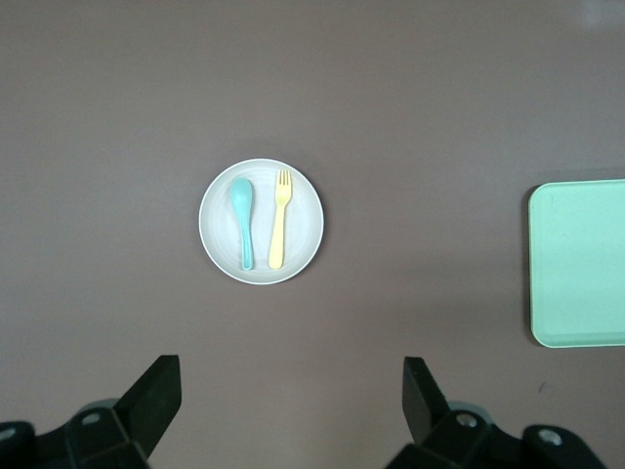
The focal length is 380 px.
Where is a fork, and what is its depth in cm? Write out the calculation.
Location: (279, 221)
Edges: (276, 269), (285, 169)
Apparent size = √((285 - 276)² + (269 - 169)²) = 100 px
Physical size ≈ 15.9 cm
Distance = focal length · physical size / apparent size = 380 · 15.9 / 100 = 60.4 cm
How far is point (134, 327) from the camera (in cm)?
61.8
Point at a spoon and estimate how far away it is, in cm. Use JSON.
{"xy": [244, 221], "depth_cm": 59.8}
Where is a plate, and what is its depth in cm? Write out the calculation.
Location: (305, 223)
Edges: (198, 222), (323, 222)
Apparent size = 323 - 198 = 125 px
Physical size ≈ 19.8 cm
Distance = focal length · physical size / apparent size = 380 · 19.8 / 125 = 60.2 cm
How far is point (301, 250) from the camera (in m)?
0.601
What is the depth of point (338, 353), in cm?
61.2
